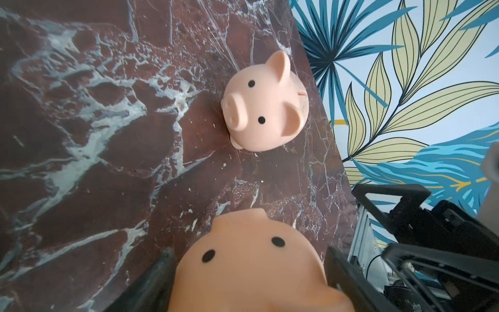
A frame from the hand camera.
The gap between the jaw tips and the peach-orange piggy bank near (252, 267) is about 1.3cm.
